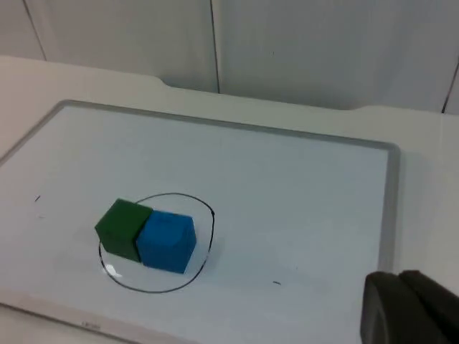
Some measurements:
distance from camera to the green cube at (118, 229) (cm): 49.9
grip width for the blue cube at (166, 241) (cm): 6.8
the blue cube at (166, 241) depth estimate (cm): 48.0
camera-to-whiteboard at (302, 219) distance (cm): 56.1
